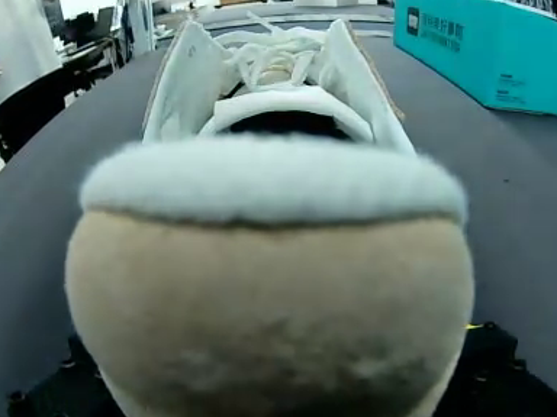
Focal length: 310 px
Please compare the surface at x=388, y=19 and the surface at x=166, y=20 and say which is nearer to the camera. -> surface at x=388, y=19
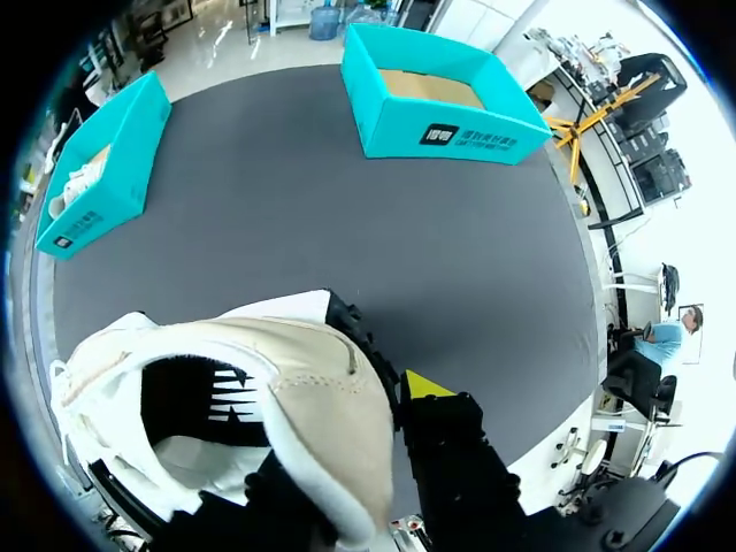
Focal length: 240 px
Please compare the surface at x=547, y=285 and the surface at x=342, y=202 and say which is nearer to the camera. -> surface at x=342, y=202
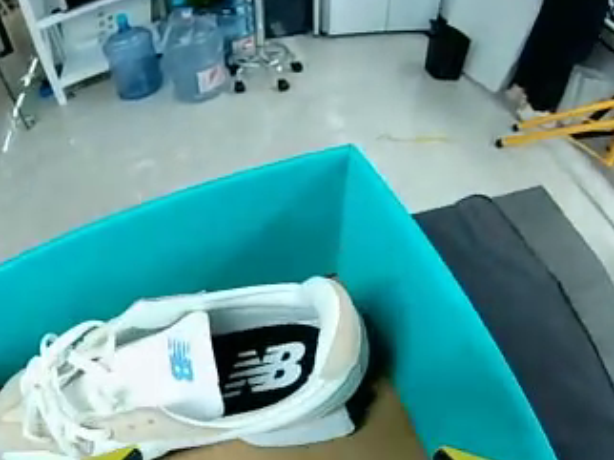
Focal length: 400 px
Please compare the surface at x=355, y=241 and the surface at x=525, y=279 and say which is nearer to the camera. -> surface at x=355, y=241
